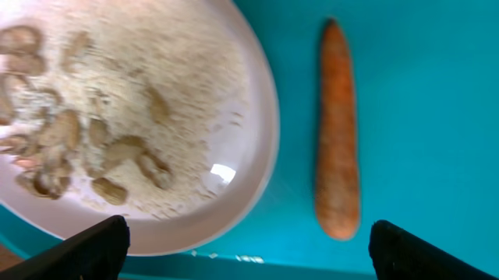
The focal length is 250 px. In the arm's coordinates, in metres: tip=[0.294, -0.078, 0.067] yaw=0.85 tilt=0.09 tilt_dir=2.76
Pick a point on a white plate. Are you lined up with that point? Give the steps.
White plate: pixel (61, 217)
Spot straight below the gripper: (252, 155)
Gap right in the picture ≈ -0.135 m
Gap up in the picture ≈ -0.051 m
Picture right, in the arm's axes = (cos(yaw), sin(yaw)) = (cos(0.85), sin(0.85)) = (0.660, 0.751)
Picture up, in the arm's axes = (-sin(yaw), cos(yaw)) = (-0.751, 0.660)
Move = gap right × picture right + gap up × picture up = -0.135 × (0.660, 0.751) + (-0.051) × (-0.751, 0.660) = (-0.051, -0.135) m
Target = tip + move = (0.294, -0.078) + (-0.051, -0.135) = (0.243, -0.213) m
Length of the move = √((-0.051)² + (-0.135)²) = 0.144 m
Lined up (within 0.02 m)? 0.144 ≥ 0.02, so no
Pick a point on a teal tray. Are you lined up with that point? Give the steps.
Teal tray: pixel (425, 41)
Spot straight below the gripper: (252, 155)
Gap right in the picture ≈ 0.094 m
Gap up in the picture ≈ 0.068 m
Picture right, in the arm's axes = (cos(yaw), sin(yaw)) = (cos(0.85), sin(0.85)) = (0.660, 0.751)
Picture up, in the arm's axes = (-sin(yaw), cos(yaw)) = (-0.751, 0.660)
Move = gap right × picture right + gap up × picture up = 0.094 × (0.660, 0.751) + 0.068 × (-0.751, 0.660) = (0.011, 0.115) m
Target = tip + move = (0.294, -0.078) + (0.011, 0.115) = (0.305, 0.037) m
Length of the move = √(0.011² + 0.115²) = 0.116 m
Lined up (within 0.02 m)? 0.116 ≥ 0.02, so no
